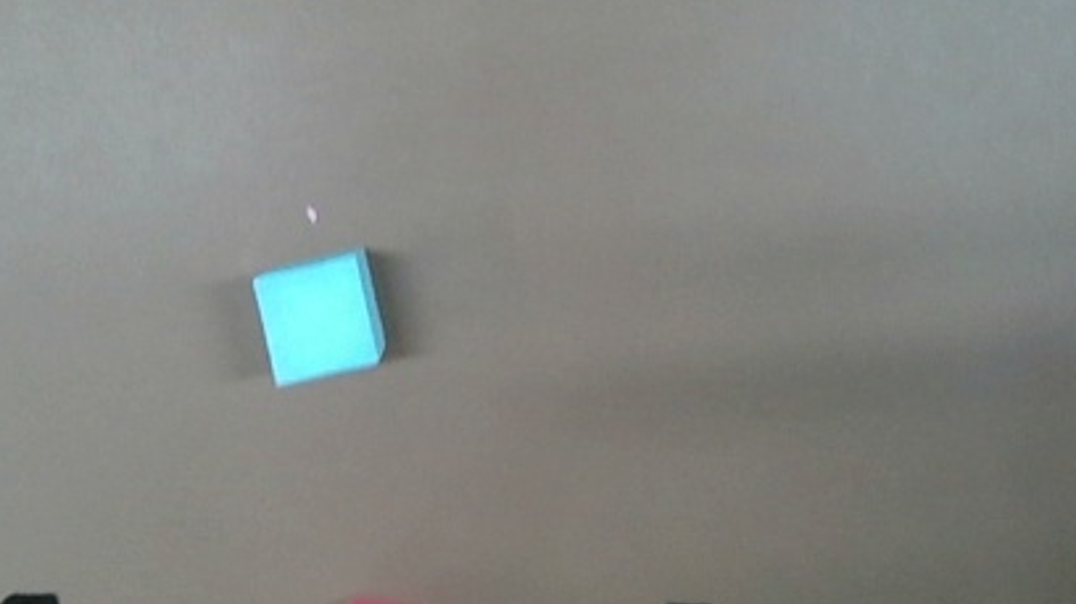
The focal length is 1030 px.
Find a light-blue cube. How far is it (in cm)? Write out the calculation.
Location: (323, 325)
Edges: (308, 263), (333, 374)
Apparent size = √((333 − 308)² + (374 − 263)²) = 114 px
Real size ≈ 6.3 cm
Depth = focal length × real size ÷ apparent size = 1030 × 6.3 ÷ 114 = 56.9 cm
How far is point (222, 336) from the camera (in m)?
0.628
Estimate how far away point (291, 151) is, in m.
0.615
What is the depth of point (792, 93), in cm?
61.0
